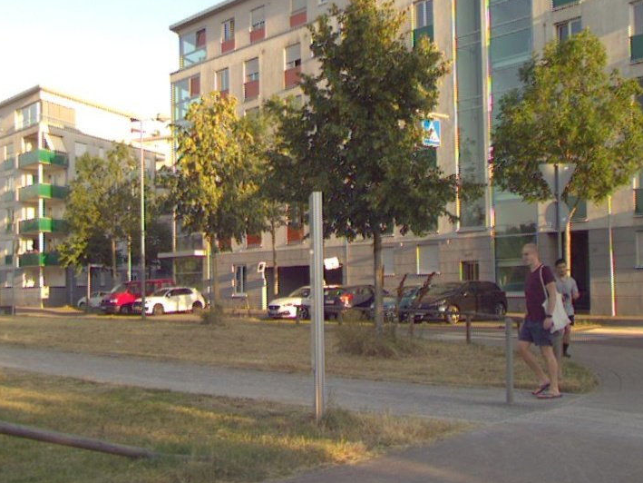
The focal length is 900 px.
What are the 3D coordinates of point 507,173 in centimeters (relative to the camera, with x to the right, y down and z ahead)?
(609, -218, 3141)

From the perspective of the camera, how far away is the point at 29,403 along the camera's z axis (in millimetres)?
9955

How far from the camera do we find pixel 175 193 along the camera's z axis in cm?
2565

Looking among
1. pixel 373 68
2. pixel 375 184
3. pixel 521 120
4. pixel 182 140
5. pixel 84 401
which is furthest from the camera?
pixel 521 120

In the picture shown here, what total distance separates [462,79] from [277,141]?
26.7m

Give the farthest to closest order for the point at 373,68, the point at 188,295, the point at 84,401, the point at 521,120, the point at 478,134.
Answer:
the point at 188,295
the point at 478,134
the point at 521,120
the point at 373,68
the point at 84,401

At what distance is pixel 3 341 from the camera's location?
68.1 feet

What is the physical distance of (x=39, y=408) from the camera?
962 centimetres

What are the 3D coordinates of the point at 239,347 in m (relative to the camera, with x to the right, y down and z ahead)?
(-1.72, 2.11, 18.48)

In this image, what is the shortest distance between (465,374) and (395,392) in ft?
6.29

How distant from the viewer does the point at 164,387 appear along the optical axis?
11.2 m

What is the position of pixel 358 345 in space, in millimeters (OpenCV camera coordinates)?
(632, 1824, 16599)

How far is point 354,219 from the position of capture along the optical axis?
1656 centimetres

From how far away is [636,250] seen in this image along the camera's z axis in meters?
36.0

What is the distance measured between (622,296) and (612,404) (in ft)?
90.3

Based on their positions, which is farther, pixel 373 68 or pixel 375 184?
pixel 373 68

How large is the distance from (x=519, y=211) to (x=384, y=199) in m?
27.4

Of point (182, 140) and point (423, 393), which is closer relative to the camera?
point (423, 393)

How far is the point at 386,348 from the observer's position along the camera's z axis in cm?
1623

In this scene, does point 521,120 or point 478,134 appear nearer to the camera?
point 521,120

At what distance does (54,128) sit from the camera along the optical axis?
3001 inches

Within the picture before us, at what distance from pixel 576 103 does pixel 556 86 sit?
2.78 ft

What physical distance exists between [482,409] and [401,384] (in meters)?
2.61
